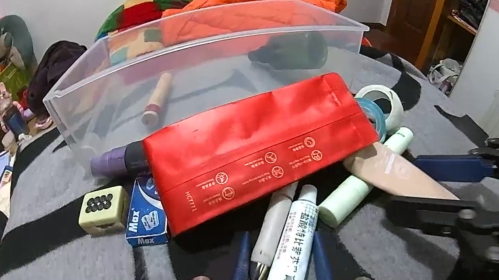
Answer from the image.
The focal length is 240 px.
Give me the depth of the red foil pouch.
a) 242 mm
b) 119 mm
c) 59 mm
b) 119 mm
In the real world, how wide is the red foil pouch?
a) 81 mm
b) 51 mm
b) 51 mm
